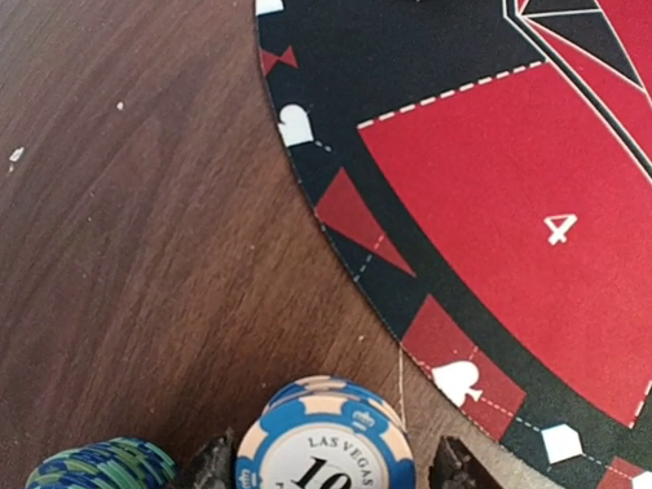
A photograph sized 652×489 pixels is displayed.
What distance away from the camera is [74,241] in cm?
14.2

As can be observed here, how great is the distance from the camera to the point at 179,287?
0.135 m

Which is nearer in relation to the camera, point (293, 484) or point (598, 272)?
point (293, 484)

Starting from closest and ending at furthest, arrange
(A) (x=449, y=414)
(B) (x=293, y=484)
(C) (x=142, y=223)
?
(B) (x=293, y=484), (A) (x=449, y=414), (C) (x=142, y=223)

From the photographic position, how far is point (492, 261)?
126 mm

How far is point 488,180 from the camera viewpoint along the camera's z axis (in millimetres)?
131

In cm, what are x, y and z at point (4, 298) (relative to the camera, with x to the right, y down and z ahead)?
(-12.8, 2.2, 14.0)

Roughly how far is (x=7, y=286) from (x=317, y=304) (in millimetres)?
125

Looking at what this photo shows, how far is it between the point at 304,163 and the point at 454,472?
3.90 inches

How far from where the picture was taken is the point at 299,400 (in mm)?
89

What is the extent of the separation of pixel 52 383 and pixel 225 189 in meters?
0.096

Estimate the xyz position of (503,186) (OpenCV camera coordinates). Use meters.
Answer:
(0.056, -0.018, 0.130)

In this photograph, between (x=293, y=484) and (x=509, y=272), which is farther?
(x=509, y=272)

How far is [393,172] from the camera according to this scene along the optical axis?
134 mm

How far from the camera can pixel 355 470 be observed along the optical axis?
0.085m

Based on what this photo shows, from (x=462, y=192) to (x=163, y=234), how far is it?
0.098m

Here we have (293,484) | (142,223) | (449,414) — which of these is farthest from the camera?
(142,223)

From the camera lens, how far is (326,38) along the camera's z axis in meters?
0.146

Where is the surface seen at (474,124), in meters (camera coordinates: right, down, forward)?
(0.049, -0.039, 0.135)

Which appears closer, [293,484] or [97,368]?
[293,484]

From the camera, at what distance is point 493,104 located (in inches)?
5.34

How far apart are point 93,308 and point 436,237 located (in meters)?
0.117

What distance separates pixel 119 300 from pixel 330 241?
74mm
